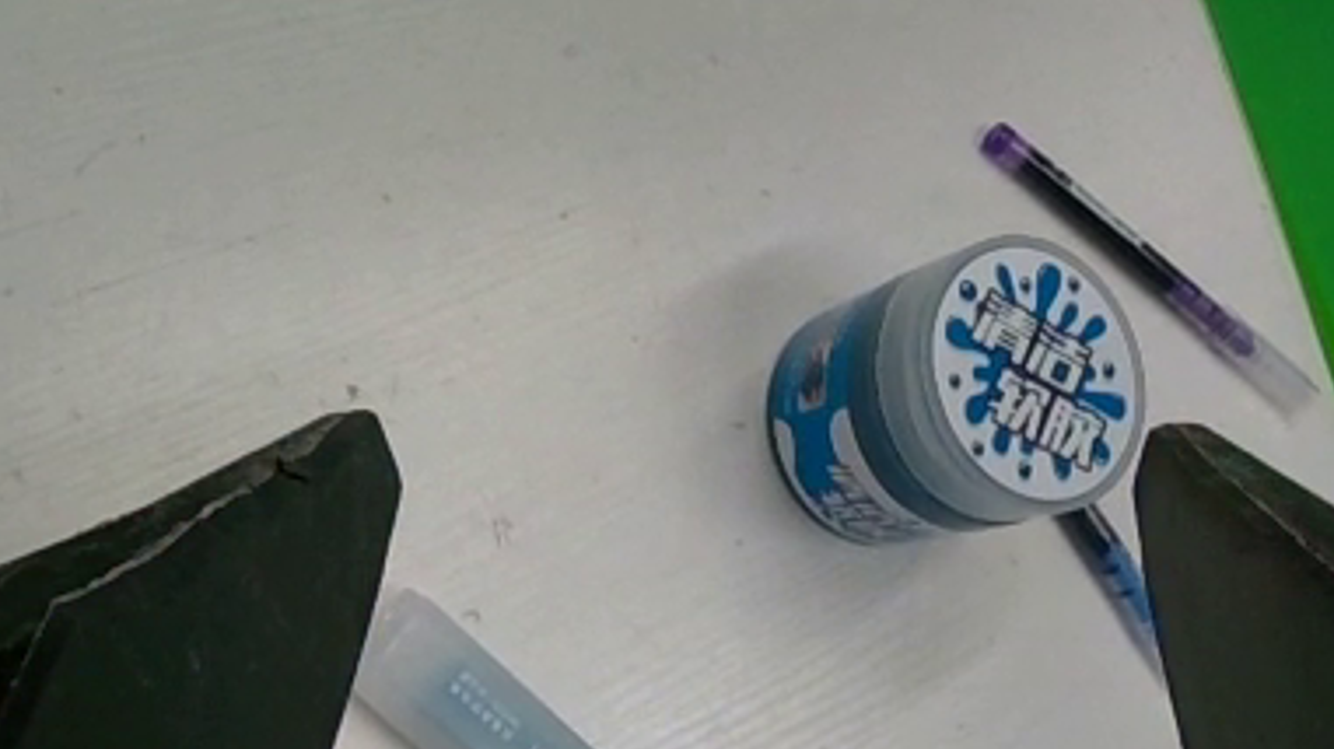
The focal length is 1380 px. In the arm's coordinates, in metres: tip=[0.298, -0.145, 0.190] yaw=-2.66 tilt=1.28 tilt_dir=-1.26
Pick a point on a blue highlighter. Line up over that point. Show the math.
Blue highlighter: at (432, 684)
Going straight down, the gripper lands at: (371, 617)
Gap right in the image: about 0.012 m
Gap up in the image: about -0.013 m
Image right, in the arm's axes = (cos(yaw), sin(yaw)) = (cos(-2.66), sin(-2.66)) = (-0.886, -0.463)
Image up, in the arm's axes = (-sin(yaw), cos(yaw)) = (0.463, -0.886)
Move = gap right * image right + gap up * image up = 0.012 * (-0.886, -0.463) + (-0.013) * (0.463, -0.886) = (-0.017, 0.006) m
Target = tip + move = (0.298, -0.145) + (-0.017, 0.006) = (0.281, -0.139) m
Distance to move = sqrt((-0.017)^2 + 0.006^2) = 0.018 m
Already lined up (within 0.02 m)? 0.018 < 0.02, so yes
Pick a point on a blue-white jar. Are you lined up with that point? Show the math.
Blue-white jar: at (968, 397)
Going straight down, the gripper lands at: (371, 617)
Gap right in the image: about 0.104 m
Gap up in the image: about 0.046 m
Image right, in the arm's axes = (cos(yaw), sin(yaw)) = (cos(-2.66), sin(-2.66)) = (-0.886, -0.463)
Image up, in the arm's axes = (-sin(yaw), cos(yaw)) = (0.463, -0.886)
Move = gap right * image right + gap up * image up = 0.104 * (-0.886, -0.463) + 0.046 * (0.463, -0.886) = (-0.071, -0.089) m
Target = tip + move = (0.298, -0.145) + (-0.071, -0.089) = (0.227, -0.234) m
Distance to move = sqrt((-0.071)^2 + (-0.089)^2) = 0.114 m
Lined up (within 0.02 m)? 0.114 >= 0.02, so no
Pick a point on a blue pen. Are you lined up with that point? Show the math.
Blue pen: at (1101, 554)
Going straight down, the gripper lands at: (371, 617)
Gap right in the image: about 0.197 m
Gap up in the image: about 0.030 m
Image right, in the arm's axes = (cos(yaw), sin(yaw)) = (cos(-2.66), sin(-2.66)) = (-0.886, -0.463)
Image up, in the arm's axes = (-sin(yaw), cos(yaw)) = (0.463, -0.886)
Move = gap right * image right + gap up * image up = 0.197 * (-0.886, -0.463) + 0.030 * (0.463, -0.886) = (-0.161, -0.118) m
Target = tip + move = (0.298, -0.145) + (-0.161, -0.118) = (0.137, -0.263) m
Distance to move = sqrt((-0.161)^2 + (-0.118)^2) = 0.200 m
Lined up (within 0.02 m)? 0.200 >= 0.02, so no
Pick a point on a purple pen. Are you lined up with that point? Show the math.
Purple pen: at (1234, 337)
Going straight down, the gripper lands at: (371, 617)
Gap right in the image: about 0.256 m
Gap up in the image: about 0.104 m
Image right, in the arm's axes = (cos(yaw), sin(yaw)) = (cos(-2.66), sin(-2.66)) = (-0.886, -0.463)
Image up, in the arm's axes = (-sin(yaw), cos(yaw)) = (0.463, -0.886)
Move = gap right * image right + gap up * image up = 0.256 * (-0.886, -0.463) + 0.104 * (0.463, -0.886) = (-0.179, -0.211) m
Target = tip + move = (0.298, -0.145) + (-0.179, -0.211) = (0.119, -0.356) m
Distance to move = sqrt((-0.179)^2 + (-0.211)^2) = 0.277 m
Lined up (within 0.02 m)? 0.277 >= 0.02, so no
